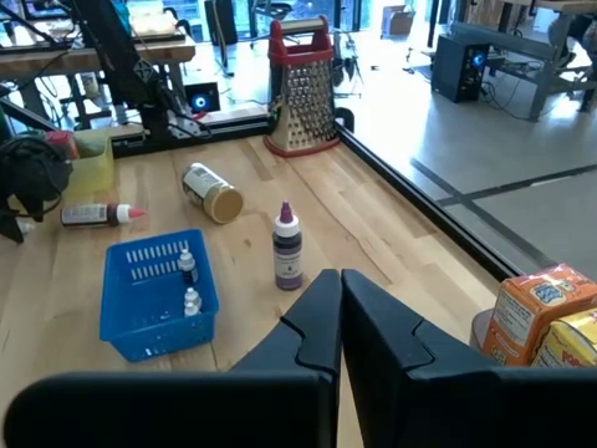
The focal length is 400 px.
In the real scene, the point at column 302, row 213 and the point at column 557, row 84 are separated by three hundred thirty-five centimetres, point to point.
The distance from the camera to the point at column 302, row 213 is sixty-five centimetres.
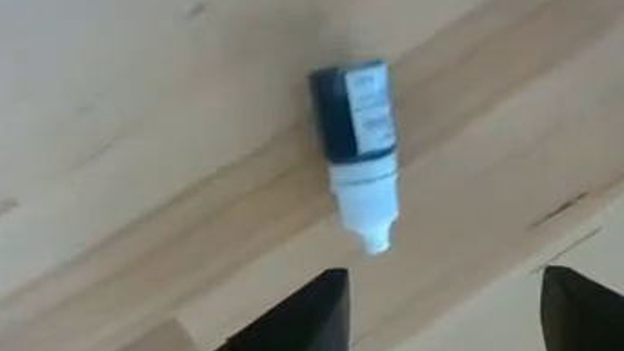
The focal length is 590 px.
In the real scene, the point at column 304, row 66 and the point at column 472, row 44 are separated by five centimetres, point to point.
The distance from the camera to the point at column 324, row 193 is sixteen centimetres.
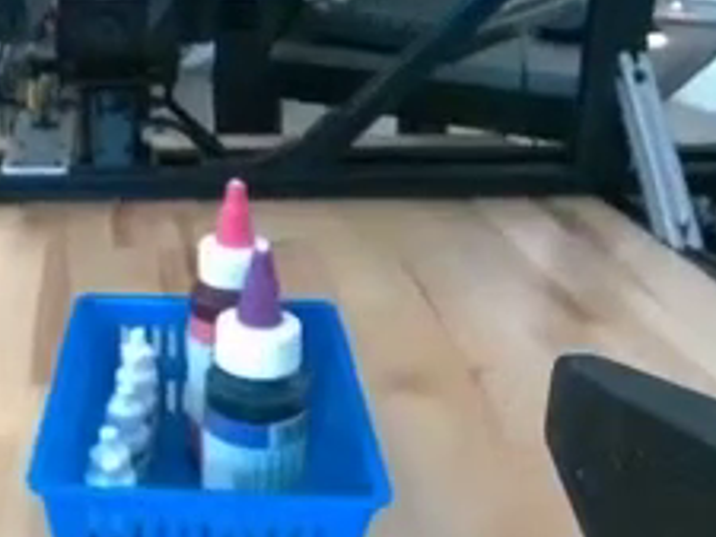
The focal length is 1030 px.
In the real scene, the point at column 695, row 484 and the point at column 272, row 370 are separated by twenty-four centimetres, point to point.
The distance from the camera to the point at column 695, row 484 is nine centimetres.
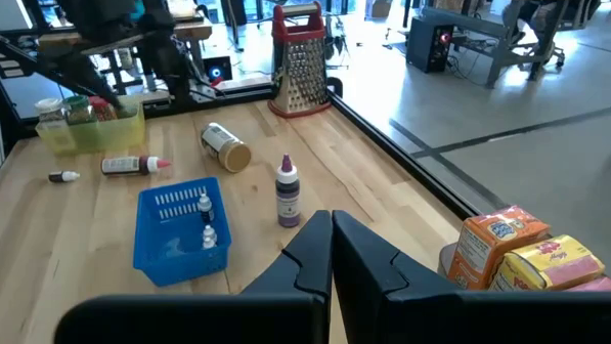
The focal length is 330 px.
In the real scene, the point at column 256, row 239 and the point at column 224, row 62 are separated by two hundred sixteen centimetres, point to point.
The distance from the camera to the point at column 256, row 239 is forty-nine centimetres.
